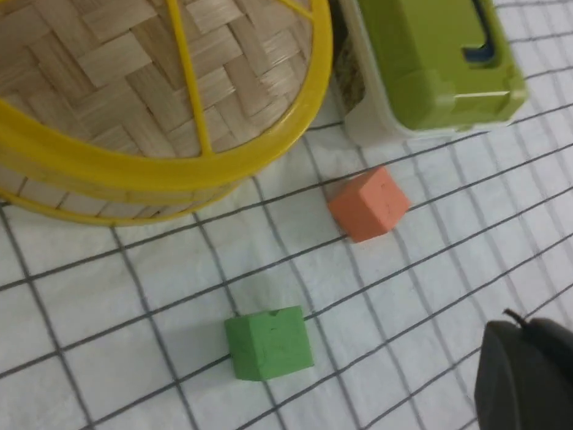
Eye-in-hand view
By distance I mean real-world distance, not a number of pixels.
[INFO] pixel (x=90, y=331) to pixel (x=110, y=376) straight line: 1.0 inches
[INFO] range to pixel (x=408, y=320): 15.7 inches
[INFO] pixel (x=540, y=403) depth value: 3.4 inches
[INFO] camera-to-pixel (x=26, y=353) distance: 11.0 inches
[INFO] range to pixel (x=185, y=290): 12.9 inches
